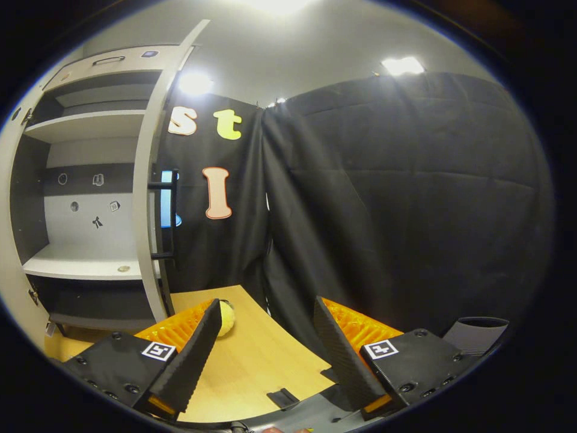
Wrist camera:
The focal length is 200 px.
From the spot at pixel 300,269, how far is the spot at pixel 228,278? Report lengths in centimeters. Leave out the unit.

42.6

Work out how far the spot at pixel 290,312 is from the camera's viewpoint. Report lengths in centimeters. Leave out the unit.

92.9

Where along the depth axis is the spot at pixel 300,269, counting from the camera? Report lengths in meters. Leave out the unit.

0.905

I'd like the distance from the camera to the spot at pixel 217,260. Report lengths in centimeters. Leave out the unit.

95.9

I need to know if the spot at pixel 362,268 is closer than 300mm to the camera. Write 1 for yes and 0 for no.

0

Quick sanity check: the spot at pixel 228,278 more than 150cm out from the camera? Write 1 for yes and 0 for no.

0

